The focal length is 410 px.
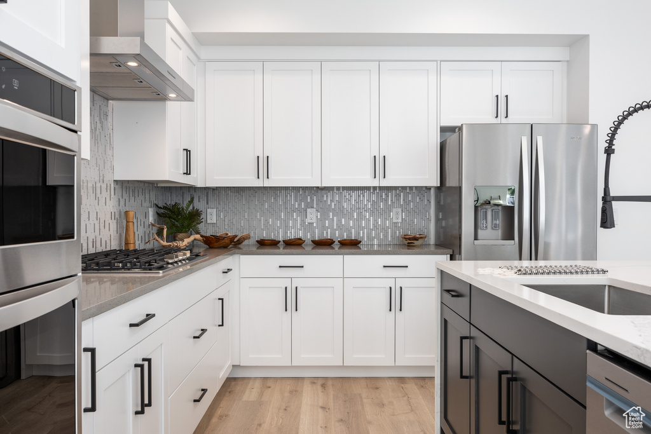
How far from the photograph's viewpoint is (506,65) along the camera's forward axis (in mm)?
3064

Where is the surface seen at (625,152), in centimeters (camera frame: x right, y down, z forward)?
(205, -44, 284)

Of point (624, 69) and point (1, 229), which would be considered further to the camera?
point (624, 69)

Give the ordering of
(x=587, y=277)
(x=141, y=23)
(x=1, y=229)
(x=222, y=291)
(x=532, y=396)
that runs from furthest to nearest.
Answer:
(x=222, y=291), (x=141, y=23), (x=587, y=277), (x=532, y=396), (x=1, y=229)

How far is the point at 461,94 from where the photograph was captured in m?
3.06

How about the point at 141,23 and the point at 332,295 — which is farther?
the point at 332,295

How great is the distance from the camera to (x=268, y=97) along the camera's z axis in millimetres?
3062

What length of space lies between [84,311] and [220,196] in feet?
7.77

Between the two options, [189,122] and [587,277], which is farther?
[189,122]

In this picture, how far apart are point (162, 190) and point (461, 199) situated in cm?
227

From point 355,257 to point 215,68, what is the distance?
1.72m

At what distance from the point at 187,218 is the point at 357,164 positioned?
4.42 ft

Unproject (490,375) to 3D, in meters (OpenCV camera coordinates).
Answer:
(0.53, 0.51, 1.34)

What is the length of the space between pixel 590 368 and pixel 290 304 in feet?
7.21

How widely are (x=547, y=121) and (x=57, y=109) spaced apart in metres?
3.16

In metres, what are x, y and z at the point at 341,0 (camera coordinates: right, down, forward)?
(0.11, -1.50, 2.87)

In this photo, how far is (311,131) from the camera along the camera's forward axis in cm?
306

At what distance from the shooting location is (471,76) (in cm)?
306

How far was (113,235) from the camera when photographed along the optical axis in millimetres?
2521

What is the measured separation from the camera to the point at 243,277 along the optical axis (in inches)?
112

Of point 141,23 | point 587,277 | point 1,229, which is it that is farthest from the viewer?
point 141,23

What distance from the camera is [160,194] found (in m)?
3.27

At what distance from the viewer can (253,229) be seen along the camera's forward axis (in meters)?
3.39
